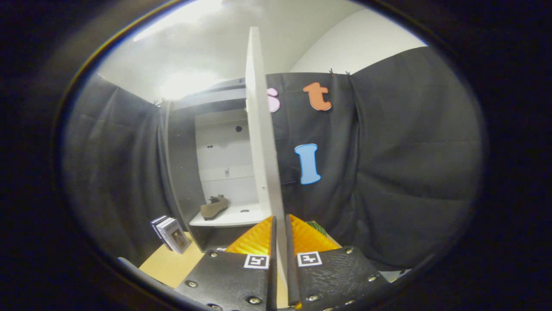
(1) need distance point (281, 116) to point (204, 104)
[a] 52.7 centimetres
[b] 226.2 centimetres
[c] 109.2 centimetres
[d] 25.5 centimetres
Solution: a
(2) How far away from the viewer does point (204, 104) sit?
[a] 96.4 centimetres
[b] 46.8 centimetres
[c] 198.8 centimetres
Solution: b
(3) If I'm looking through this camera, how far away is point (192, 114)?
[a] 63.2 centimetres
[b] 100.4 centimetres
[c] 159.7 centimetres
[d] 253.9 centimetres
Solution: a
(4) What's the depth of point (375, 206) in this frame?
[a] 28.2 centimetres
[b] 45.2 centimetres
[c] 72.5 centimetres
[d] 17.6 centimetres
Solution: c
(5) What's the distance to point (281, 116) from the camera position?
[a] 88.6 centimetres
[b] 149.8 centimetres
Solution: a
(6) What's nearer the camera in this picture, point (233, 119) or point (314, 183)?
[a] point (314, 183)
[b] point (233, 119)
Solution: b
(7) Along the viewing direction, how far away is point (370, 104)?
[a] 70.2 centimetres
[b] 338.5 centimetres
[c] 743.2 centimetres
[d] 154.2 centimetres
Solution: a
